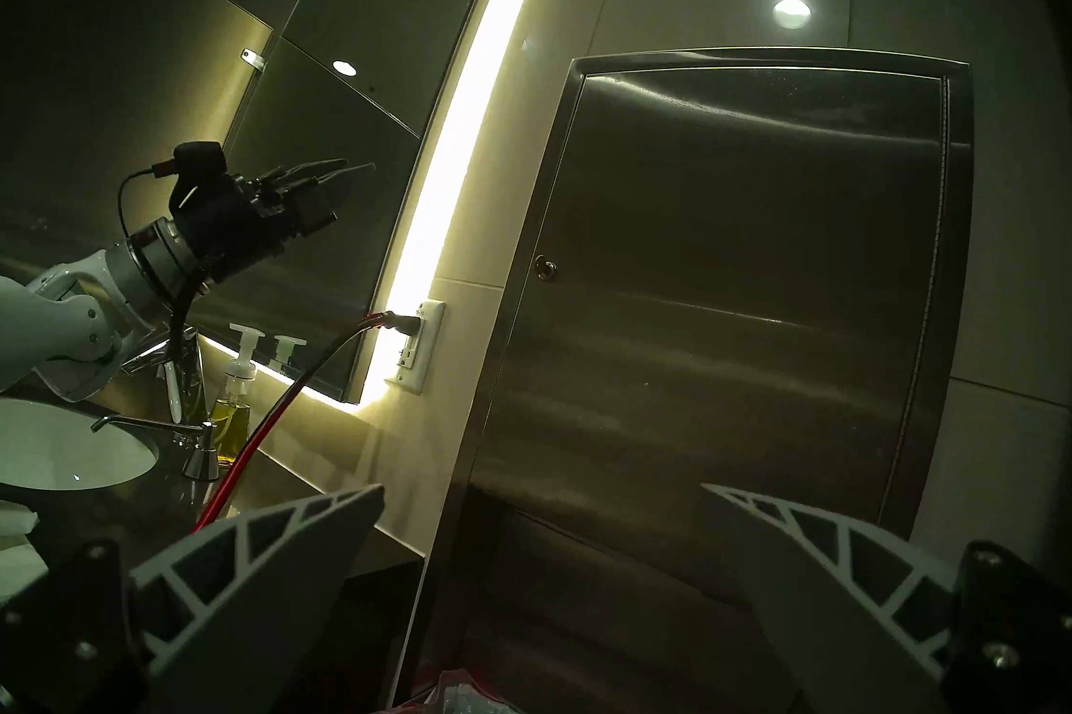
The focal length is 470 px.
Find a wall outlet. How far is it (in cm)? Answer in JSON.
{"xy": [417, 354], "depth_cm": 58.9}
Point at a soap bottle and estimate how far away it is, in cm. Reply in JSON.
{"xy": [228, 414], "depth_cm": 63.2}
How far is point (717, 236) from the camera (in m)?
0.43
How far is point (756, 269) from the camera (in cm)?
41.3
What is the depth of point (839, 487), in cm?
35.7
